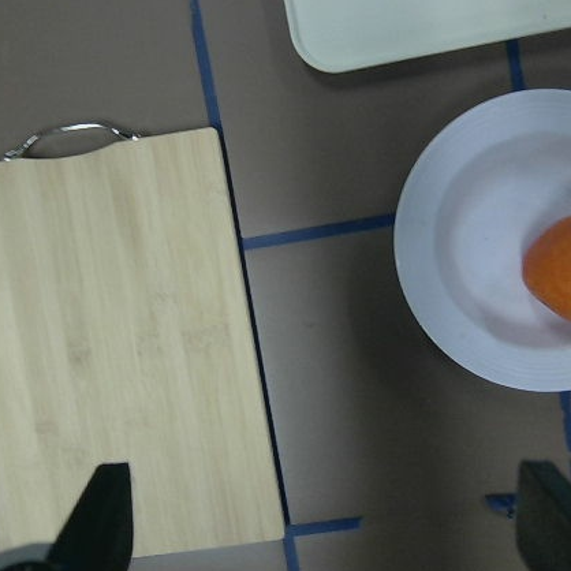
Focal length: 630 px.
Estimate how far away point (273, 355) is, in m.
0.52
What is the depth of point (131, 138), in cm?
51.2
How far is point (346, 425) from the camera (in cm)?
51.8
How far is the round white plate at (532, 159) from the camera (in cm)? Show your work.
Real span: about 22.3 cm
Edge pixels: (547, 90), (547, 390)
Apparent span = 390 - 90 = 300 px
Distance from the camera = focal length * real span / apparent span = 630 * 22.3 / 300 = 46.8 cm
